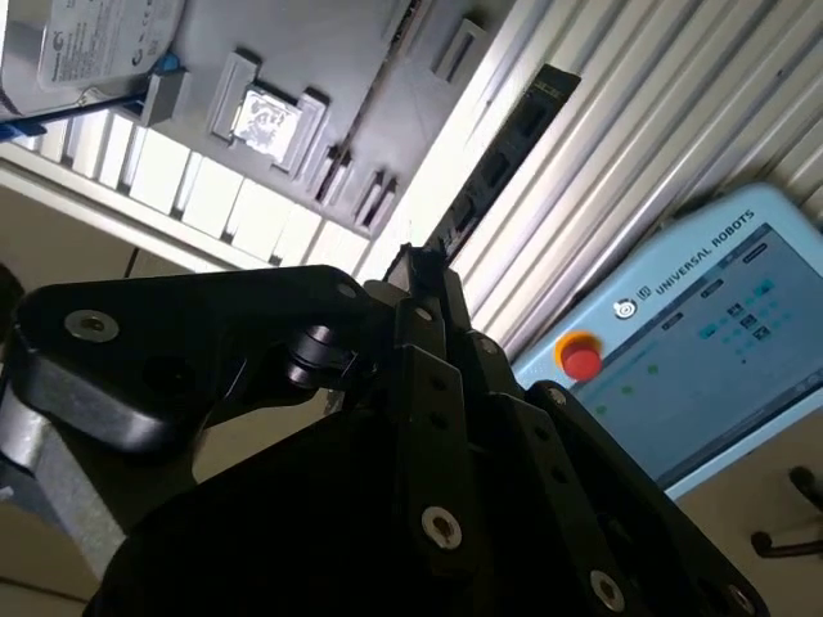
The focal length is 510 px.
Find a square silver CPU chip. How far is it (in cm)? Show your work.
Pixel: (266, 121)
Edge pixels: (238, 112), (292, 137)
Apparent span = √((292 − 238)² + (137 − 112)²) = 60 px
Physical span ≈ 3.6 cm
Distance from the camera = focal length × physical span ÷ apparent span = 510 × 3.6 ÷ 60 = 30.6 cm
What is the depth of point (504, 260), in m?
0.396
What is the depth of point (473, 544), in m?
0.063
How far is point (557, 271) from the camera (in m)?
0.400
